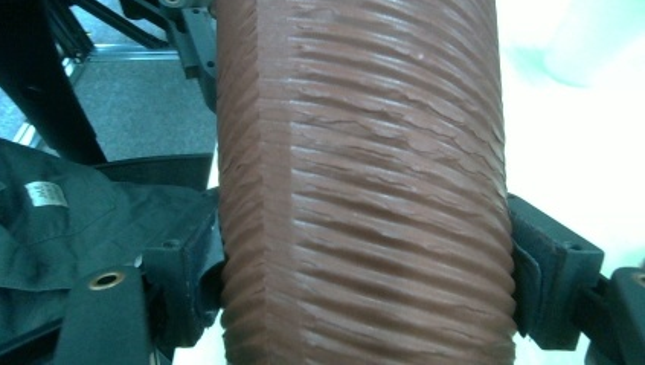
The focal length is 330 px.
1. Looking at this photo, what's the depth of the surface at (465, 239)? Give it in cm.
~6.3 centimeters
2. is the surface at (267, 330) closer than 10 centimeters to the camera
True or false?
true
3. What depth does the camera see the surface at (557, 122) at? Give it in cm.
~26.7 centimeters
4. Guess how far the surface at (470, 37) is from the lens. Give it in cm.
~7.1 centimeters
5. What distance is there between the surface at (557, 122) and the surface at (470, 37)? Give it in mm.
~253 millimeters
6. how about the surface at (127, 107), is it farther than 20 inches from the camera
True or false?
true
